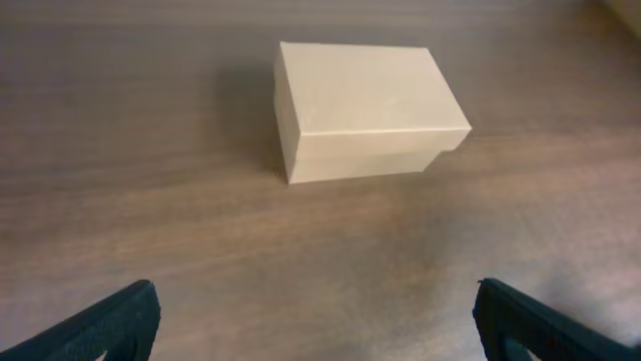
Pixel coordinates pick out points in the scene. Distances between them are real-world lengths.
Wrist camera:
how far away is the point at (221, 162) from the point at (213, 88) Answer: 11.9 cm
How far is the point at (334, 323) from me, looking through this camera? Answer: 33.5 cm
Find the distance between the point at (234, 62) and the camera. Answer: 47.4 cm
Estimate how far from the lens the point at (384, 266) is. Answer: 37.6 cm
Which one's nearer, the point at (86, 317) or the point at (221, 162)? Answer: The point at (86, 317)
Report the depth value at the point at (213, 88). Answer: 44.4 cm
